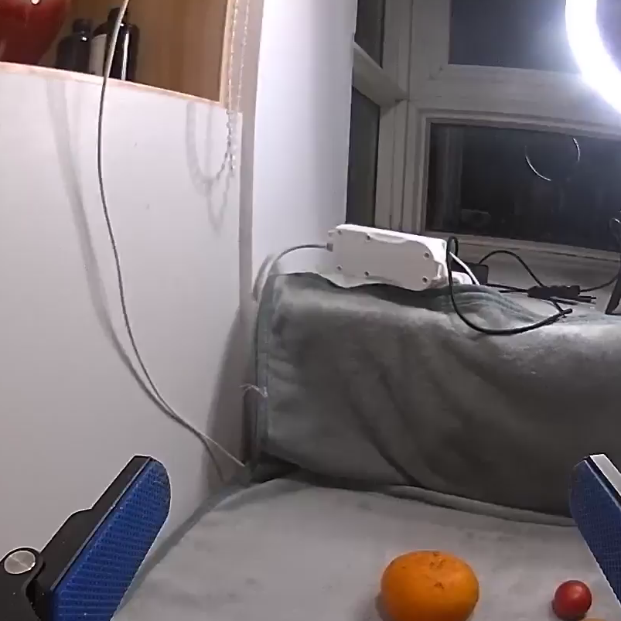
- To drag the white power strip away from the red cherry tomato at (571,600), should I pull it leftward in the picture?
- Yes.
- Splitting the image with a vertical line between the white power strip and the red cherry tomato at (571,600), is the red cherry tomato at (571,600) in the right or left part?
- Right.
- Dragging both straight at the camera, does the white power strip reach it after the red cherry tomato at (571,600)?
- Yes.
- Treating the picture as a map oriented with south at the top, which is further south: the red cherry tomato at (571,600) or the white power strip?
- The white power strip.
